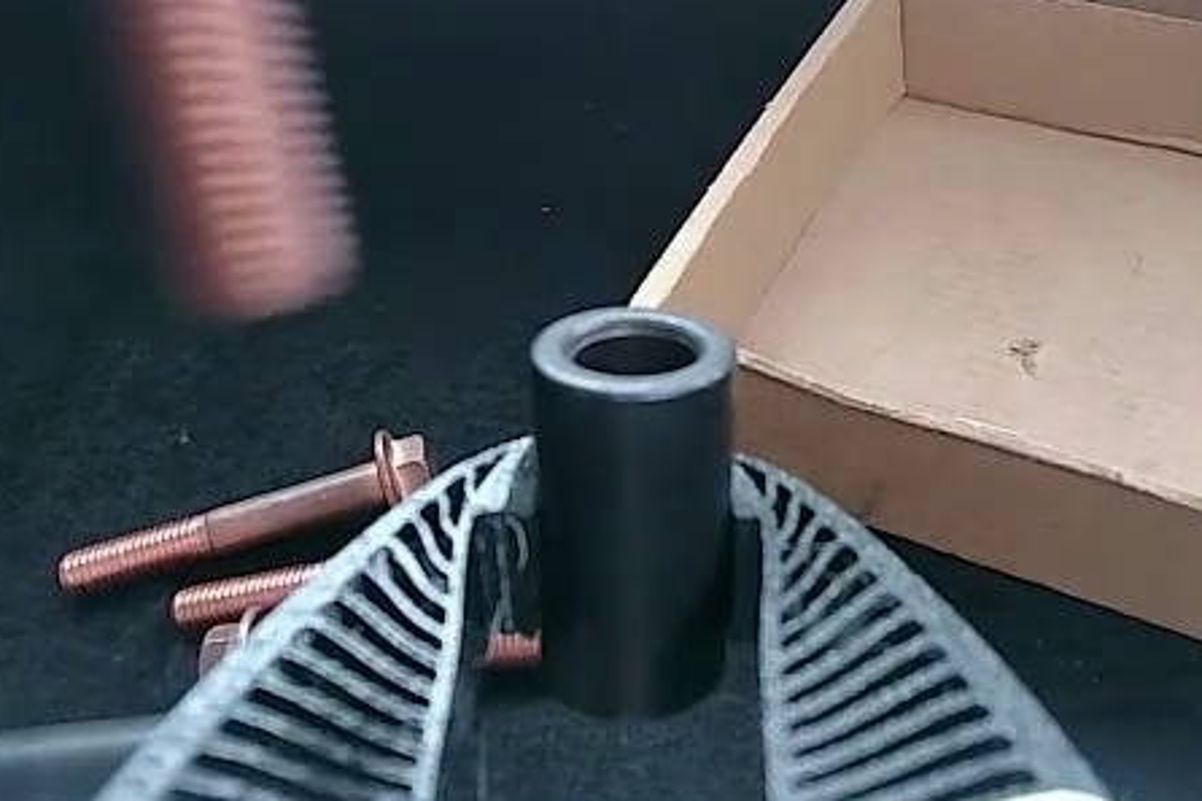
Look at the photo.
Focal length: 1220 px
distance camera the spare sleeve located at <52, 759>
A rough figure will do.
roughly 8 inches
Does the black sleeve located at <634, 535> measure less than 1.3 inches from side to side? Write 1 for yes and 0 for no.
1
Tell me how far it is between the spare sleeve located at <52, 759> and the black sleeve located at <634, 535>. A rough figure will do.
roughly 6 inches
